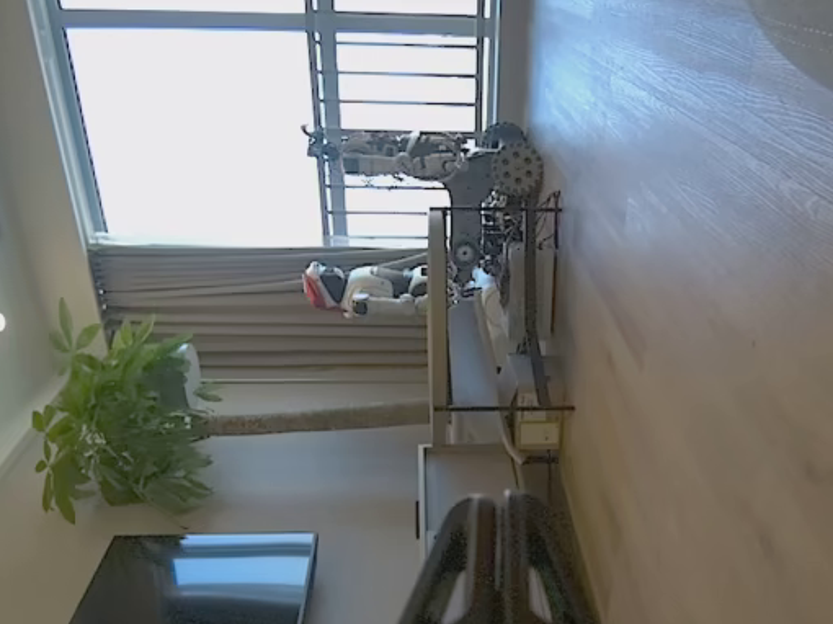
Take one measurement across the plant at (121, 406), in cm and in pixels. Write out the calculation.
Actual size ~ 68.2 cm
Opposite edges: (37, 413), (193, 401)
Size in the image = sqrt((193 - 37)**2 + (413 - 401)**2) = 156 px
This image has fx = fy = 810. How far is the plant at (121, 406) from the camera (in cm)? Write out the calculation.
Depth = focal length * actual size / size in the image = 810 * 68.2 / 156 = 354.1 cm
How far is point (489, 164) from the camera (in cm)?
314.8
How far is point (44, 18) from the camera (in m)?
3.655
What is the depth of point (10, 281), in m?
3.838
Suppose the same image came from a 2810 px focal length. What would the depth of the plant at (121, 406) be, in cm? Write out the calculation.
Depth = focal length * actual size / size in the image = 2810 * 68.2 / 156 = 1228.5 cm
